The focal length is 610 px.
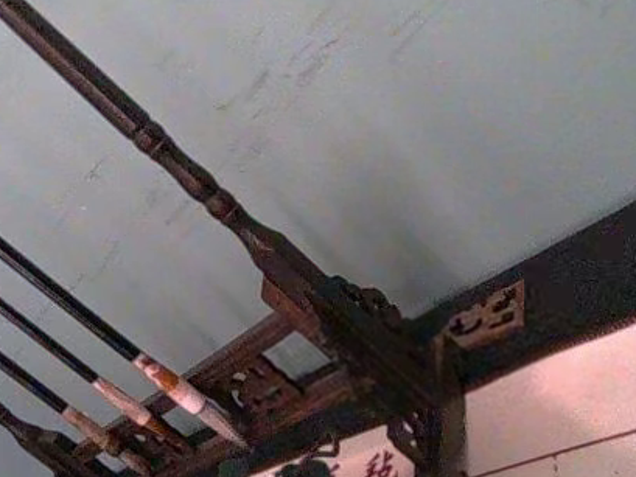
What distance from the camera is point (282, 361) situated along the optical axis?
0.47 m

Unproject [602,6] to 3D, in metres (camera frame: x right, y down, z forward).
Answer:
(0.125, -0.103, 0.296)

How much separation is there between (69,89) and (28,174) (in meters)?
0.08

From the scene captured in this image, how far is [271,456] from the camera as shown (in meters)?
0.41

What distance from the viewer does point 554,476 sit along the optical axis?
244mm

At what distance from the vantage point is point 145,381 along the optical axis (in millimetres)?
522

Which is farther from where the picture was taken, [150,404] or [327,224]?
[327,224]

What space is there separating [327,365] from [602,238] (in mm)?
208

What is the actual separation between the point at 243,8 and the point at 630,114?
0.20 meters

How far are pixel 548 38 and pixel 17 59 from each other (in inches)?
11.71

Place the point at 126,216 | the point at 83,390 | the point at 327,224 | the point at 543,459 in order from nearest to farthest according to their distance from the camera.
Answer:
1. the point at 543,459
2. the point at 327,224
3. the point at 126,216
4. the point at 83,390

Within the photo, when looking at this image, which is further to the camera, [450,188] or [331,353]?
[450,188]

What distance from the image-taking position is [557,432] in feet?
0.85

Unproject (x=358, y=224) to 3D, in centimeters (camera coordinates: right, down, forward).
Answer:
(2.4, -0.8, 38.8)

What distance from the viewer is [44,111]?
384 millimetres

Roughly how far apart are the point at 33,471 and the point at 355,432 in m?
0.54

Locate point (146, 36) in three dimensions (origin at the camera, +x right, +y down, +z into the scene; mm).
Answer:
(-96, -113, 341)

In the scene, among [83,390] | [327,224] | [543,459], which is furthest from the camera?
[83,390]

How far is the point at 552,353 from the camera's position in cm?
29.6

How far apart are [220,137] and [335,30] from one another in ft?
0.31

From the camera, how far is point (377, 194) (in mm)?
373

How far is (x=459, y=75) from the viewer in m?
0.32

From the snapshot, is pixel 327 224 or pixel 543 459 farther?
pixel 327 224
